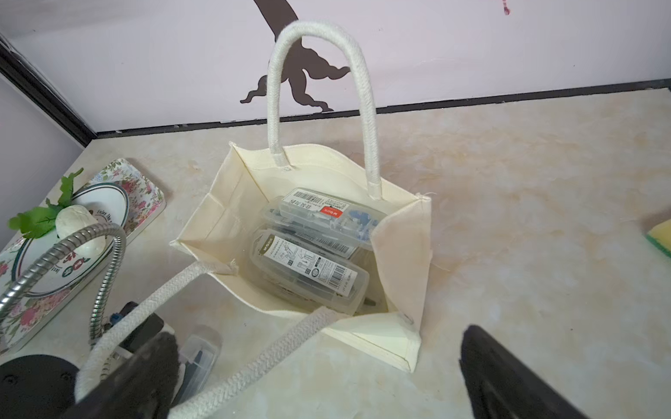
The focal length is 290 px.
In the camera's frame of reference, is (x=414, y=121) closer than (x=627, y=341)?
No

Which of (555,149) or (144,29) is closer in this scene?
(555,149)

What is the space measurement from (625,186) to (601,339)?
18.4 centimetres

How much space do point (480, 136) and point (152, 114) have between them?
67.6 cm

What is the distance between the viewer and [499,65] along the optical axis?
0.48 meters

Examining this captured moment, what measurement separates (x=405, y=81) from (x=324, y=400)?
465mm

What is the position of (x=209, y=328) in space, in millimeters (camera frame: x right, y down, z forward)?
(-161, 139, 372)

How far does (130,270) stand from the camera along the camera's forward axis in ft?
1.44

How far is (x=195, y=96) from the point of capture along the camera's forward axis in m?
0.58

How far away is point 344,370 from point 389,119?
1.198ft

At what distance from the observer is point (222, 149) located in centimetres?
54.9

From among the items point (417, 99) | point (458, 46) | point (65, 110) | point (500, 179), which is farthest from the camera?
point (65, 110)

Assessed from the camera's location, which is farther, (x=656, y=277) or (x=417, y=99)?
(x=417, y=99)

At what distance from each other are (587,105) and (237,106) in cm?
60.3

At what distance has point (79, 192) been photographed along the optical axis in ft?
1.71

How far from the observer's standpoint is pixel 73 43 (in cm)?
51.5

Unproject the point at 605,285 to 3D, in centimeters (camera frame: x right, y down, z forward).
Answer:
(27.2, 7.1, 31.9)

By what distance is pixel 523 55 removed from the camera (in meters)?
0.46

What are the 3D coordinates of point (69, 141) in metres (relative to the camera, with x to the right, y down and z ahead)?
(-0.658, -0.157, 0.669)

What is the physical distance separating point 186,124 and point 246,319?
1.568 ft

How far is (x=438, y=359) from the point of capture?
1.024 feet

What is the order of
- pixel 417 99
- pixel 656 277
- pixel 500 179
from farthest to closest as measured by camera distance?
pixel 417 99 > pixel 500 179 > pixel 656 277

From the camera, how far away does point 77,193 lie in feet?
1.70
